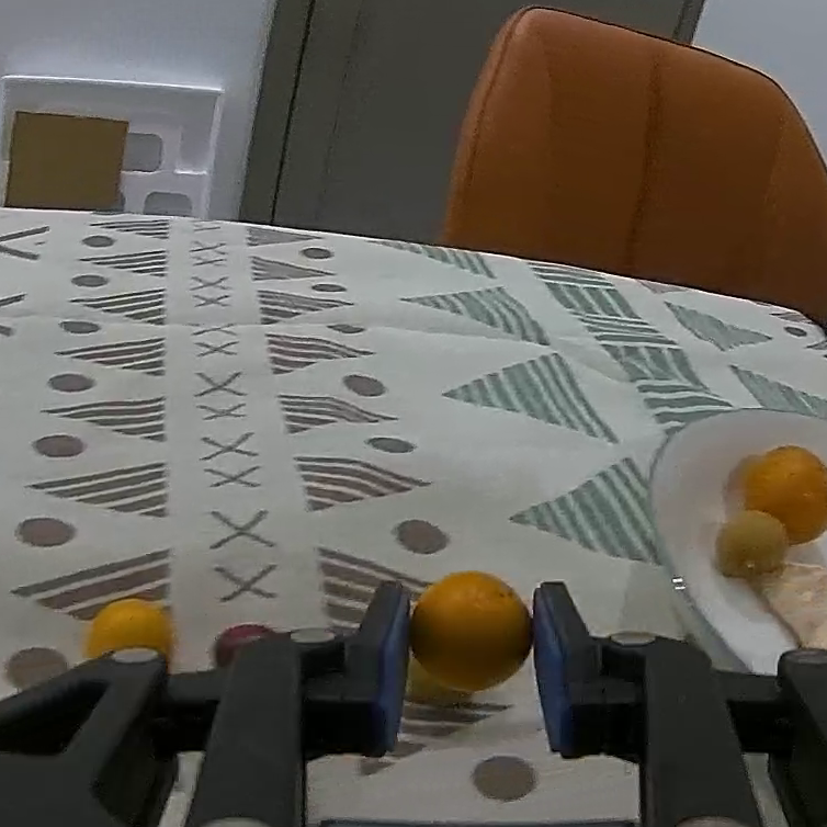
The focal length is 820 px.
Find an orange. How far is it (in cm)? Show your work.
Location: (468, 623)
Endpoints: (471, 571), (471, 690)
Span in pixels = 690 − 571 = 119 px
Actual span ≈ 2.2 cm
Distance = focal length × actual span / span in pixels = 820 × 2.2 / 119 = 15.2 cm
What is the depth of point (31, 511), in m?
0.231
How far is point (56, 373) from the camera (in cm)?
30.1
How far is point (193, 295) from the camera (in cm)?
37.9
